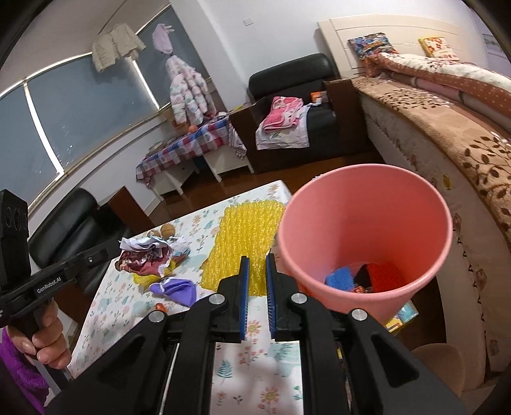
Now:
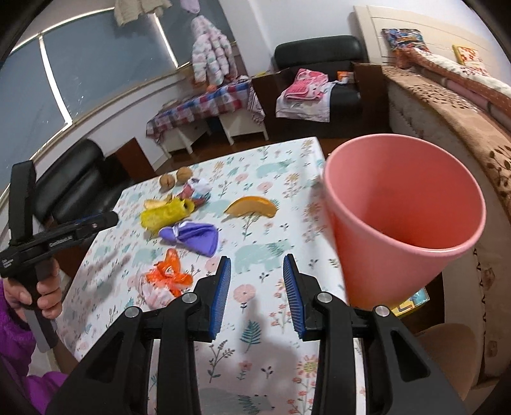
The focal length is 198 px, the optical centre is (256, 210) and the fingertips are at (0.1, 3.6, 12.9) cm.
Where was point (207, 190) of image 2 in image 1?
[185, 247]
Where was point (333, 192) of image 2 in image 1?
[285, 250]
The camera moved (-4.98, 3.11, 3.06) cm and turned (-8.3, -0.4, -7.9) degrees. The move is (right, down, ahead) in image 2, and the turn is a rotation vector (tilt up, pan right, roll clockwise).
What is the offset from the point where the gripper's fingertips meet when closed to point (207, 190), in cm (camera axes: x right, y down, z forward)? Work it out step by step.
Same point in image 1: (185, 247)
Lens distortion: too large to triangulate
Depth by eye ≈ 29.3 cm
Right of the camera ≈ -7.5 cm
Down from the camera ≈ -3.1 cm
Offset = (right, down, depth) - fingertips = (-7.5, -3.1, 29.3) - (0.1, 3.6, 12.9) = (-7.6, -6.7, 16.4) cm
If I closed now, would that point be between the fingertips? no
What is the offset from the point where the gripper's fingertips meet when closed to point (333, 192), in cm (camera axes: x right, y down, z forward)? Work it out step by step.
Same point in image 1: (285, 250)
Lens distortion: too large to triangulate
Depth by eye ≈ 18.8 cm
Right of the camera ≈ 7.7 cm
Down from the camera ≈ -1.8 cm
Offset = (right, down, depth) - fingertips = (7.7, -1.8, 18.8) - (0.1, 3.6, 12.9) = (7.6, -5.4, 5.9) cm
If I closed now, would that point be between the fingertips? no
